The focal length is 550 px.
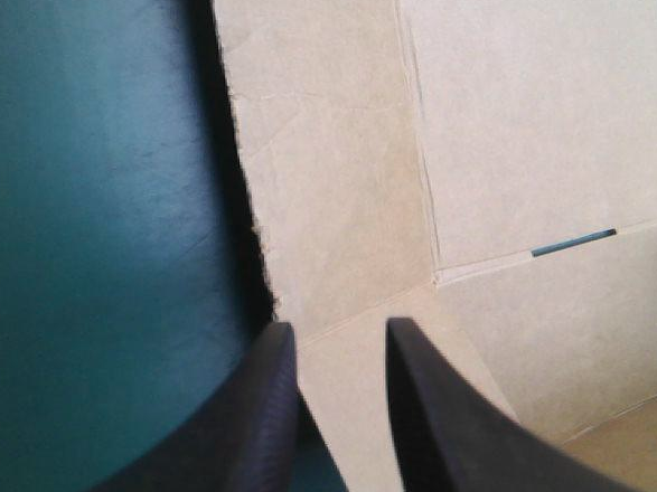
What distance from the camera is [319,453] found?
0.25 metres

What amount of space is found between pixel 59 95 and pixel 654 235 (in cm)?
31.6

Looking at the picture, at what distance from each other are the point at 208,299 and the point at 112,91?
8.9 cm

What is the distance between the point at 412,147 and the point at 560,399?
6.37 inches

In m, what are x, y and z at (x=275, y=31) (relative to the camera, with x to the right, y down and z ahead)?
(-0.022, -0.090, 0.230)

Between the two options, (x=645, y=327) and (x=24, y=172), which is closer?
(x=24, y=172)

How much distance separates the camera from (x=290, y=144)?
0.23 metres

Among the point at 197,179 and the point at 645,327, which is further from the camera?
the point at 645,327

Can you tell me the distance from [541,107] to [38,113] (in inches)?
9.19

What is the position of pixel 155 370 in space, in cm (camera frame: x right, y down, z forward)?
(-6.8, 4.9, 22.4)

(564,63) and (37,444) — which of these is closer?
(37,444)

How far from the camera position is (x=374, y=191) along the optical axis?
0.25 metres

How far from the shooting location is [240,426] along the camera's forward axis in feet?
0.26

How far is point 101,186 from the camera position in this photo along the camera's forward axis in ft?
0.69

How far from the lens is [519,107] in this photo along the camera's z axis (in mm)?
282

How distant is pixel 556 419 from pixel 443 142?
0.536ft

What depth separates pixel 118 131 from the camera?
210mm

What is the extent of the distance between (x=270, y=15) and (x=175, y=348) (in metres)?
0.14

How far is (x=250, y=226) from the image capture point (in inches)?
9.21

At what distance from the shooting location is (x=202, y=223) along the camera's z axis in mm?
225

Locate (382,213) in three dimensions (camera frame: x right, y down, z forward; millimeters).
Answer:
(25, -15, 256)
